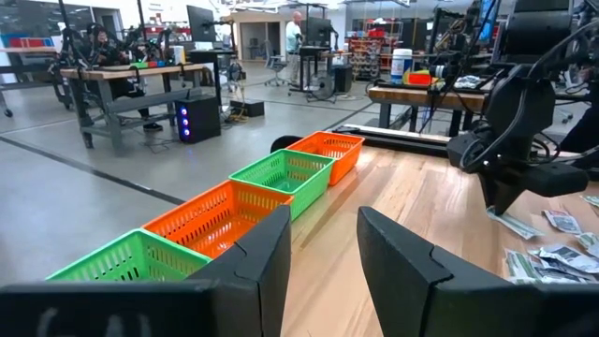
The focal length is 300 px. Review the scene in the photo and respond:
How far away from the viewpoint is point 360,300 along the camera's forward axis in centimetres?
30.8

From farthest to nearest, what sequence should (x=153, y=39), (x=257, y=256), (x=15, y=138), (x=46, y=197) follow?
1. (x=15, y=138)
2. (x=153, y=39)
3. (x=46, y=197)
4. (x=257, y=256)

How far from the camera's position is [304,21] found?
5168 mm

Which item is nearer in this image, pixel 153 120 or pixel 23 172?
pixel 23 172

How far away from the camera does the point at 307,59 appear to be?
17.469 ft

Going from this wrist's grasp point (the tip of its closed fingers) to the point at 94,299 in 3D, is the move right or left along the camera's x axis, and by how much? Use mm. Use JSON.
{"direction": "left", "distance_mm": 34}

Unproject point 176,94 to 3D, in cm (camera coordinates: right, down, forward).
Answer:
(-137.6, -85.0, 332.2)

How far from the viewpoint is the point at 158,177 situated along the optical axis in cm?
257.2

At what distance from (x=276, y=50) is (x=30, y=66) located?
13.427 ft

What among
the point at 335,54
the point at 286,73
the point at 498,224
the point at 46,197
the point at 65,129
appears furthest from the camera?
the point at 286,73

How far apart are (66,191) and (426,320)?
293.7cm

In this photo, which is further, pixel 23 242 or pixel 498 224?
pixel 23 242

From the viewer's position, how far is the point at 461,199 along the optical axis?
1.656 feet

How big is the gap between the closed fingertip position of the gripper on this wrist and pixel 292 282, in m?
0.245

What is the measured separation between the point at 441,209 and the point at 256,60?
5.785m

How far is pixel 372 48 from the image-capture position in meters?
5.366

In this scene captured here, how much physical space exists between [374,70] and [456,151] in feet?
18.339

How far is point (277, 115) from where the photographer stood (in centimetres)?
462.1

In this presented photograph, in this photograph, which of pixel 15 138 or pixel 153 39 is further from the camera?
pixel 15 138

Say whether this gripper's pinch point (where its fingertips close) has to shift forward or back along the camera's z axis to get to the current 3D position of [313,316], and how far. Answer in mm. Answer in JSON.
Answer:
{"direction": "forward", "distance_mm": 180}

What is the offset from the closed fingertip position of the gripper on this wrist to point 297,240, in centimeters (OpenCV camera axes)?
(-1.6, 7.2, 29.3)

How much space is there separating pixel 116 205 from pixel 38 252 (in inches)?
21.38

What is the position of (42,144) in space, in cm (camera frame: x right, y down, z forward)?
(-290.6, -30.0, 336.5)

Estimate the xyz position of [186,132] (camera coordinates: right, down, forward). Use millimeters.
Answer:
(-1272, -431, 3354)

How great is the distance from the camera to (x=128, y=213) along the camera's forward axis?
2030 millimetres

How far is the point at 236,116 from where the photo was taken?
14.256ft

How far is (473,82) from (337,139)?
59.18 inches
